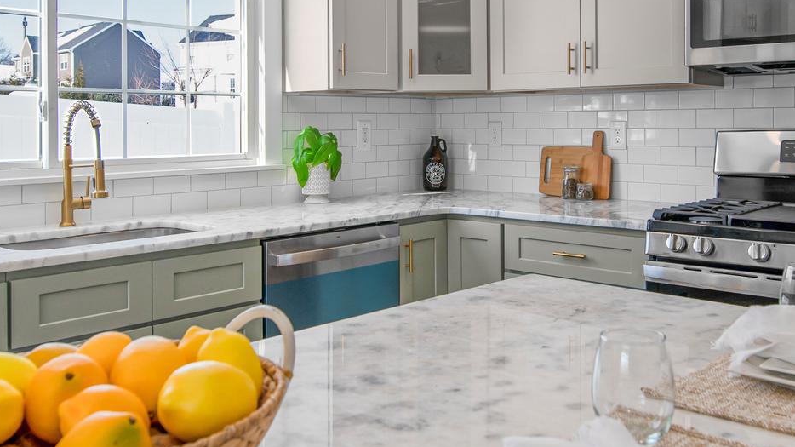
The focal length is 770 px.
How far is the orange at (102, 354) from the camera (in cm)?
76.0
